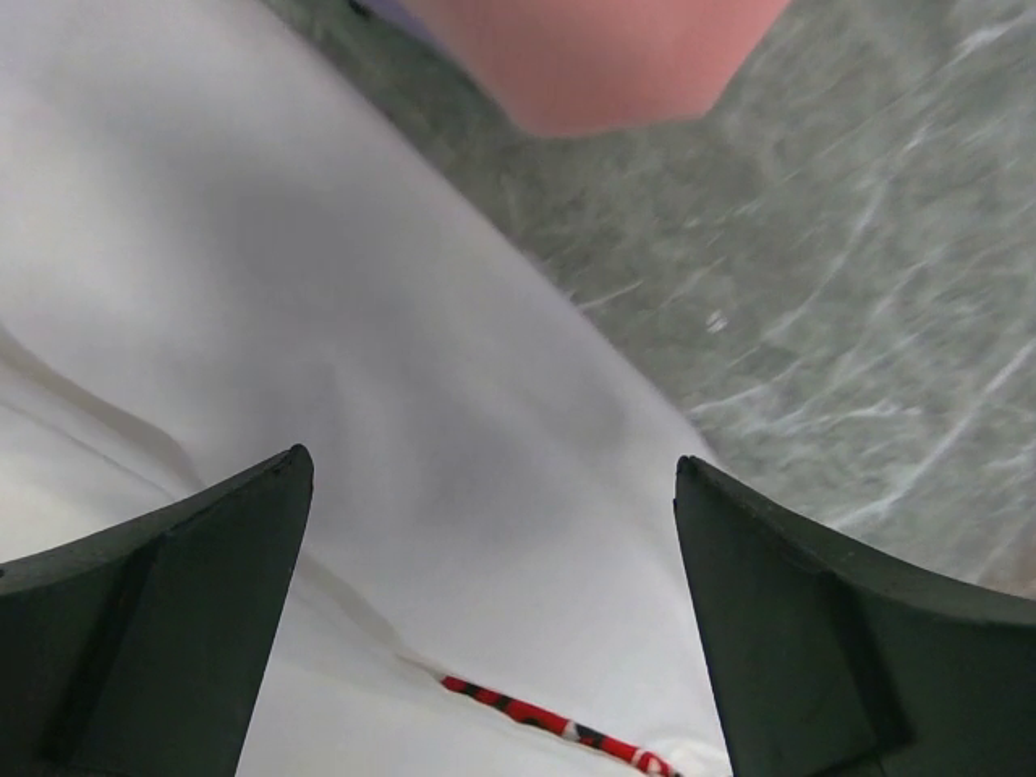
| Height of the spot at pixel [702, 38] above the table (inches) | 2.9 |
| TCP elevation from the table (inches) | 1.5 |
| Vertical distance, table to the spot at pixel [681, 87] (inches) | 2.9 |
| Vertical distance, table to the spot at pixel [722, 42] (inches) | 3.0 |
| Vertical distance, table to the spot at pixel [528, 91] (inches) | 2.4 |
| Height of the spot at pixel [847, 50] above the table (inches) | 0.0 |
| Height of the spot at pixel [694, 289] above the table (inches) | 0.0 |
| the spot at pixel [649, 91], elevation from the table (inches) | 2.9 |
